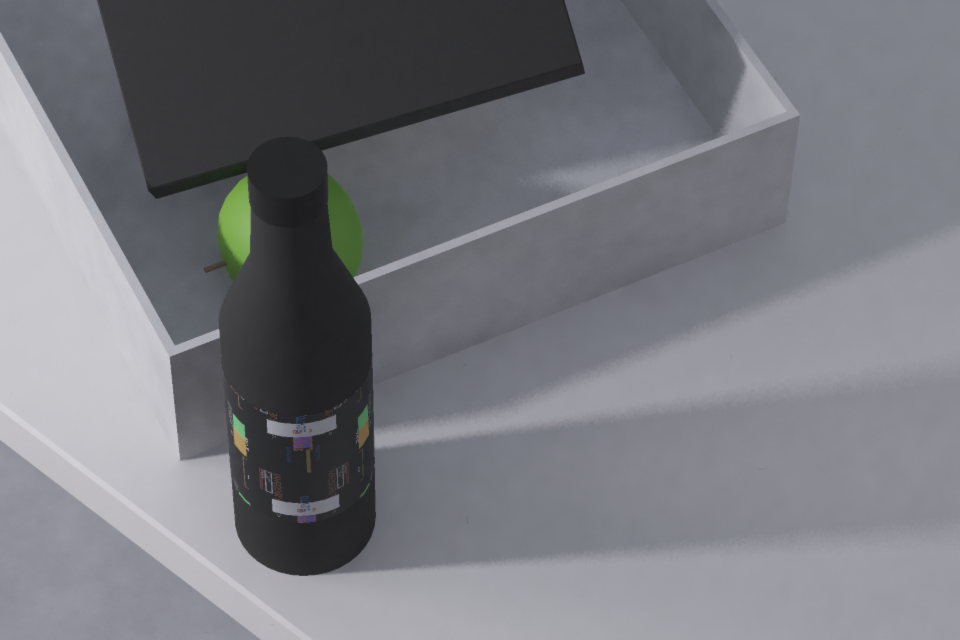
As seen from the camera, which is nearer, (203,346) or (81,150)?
(203,346)

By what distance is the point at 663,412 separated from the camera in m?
1.47

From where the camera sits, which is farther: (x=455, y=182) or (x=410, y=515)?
(x=455, y=182)

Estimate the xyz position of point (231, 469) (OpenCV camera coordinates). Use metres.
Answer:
(-0.103, 0.062, 1.396)

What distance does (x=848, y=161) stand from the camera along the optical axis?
1562 mm

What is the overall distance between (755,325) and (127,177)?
0.29 m

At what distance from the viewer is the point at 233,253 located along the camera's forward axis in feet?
4.80

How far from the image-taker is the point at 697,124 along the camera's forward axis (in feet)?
5.15

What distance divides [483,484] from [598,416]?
2.44 inches

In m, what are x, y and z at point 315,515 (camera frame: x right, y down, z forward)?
(-0.067, 0.080, 1.385)

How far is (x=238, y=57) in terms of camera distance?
4.844 ft

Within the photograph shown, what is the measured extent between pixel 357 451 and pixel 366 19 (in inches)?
8.37

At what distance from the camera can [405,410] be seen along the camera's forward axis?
147.3 centimetres

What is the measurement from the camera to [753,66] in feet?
4.91

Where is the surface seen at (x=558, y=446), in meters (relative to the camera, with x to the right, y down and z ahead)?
(0.034, 0.055, 1.462)

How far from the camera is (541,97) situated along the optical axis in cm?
157.9

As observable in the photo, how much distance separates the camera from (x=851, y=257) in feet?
5.01

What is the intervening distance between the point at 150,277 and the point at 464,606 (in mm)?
221

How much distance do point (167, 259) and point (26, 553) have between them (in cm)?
91.1

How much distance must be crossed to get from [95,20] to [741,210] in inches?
12.87
